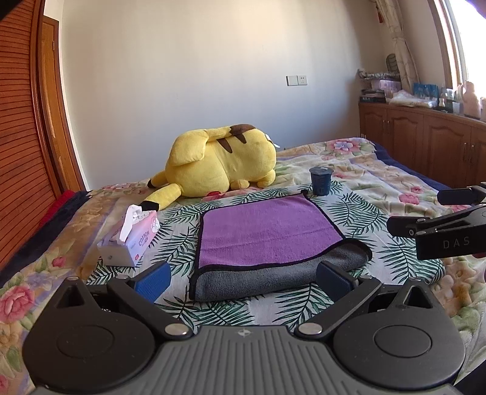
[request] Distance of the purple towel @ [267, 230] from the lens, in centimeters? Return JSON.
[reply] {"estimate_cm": 46.9}
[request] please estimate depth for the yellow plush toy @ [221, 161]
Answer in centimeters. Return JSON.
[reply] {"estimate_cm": 72.7}
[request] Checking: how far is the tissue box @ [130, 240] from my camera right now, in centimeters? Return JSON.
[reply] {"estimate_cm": 40.4}
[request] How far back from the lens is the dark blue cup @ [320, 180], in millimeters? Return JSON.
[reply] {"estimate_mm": 574}
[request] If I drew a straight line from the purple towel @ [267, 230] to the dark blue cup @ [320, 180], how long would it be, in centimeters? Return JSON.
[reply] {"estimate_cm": 22.3}
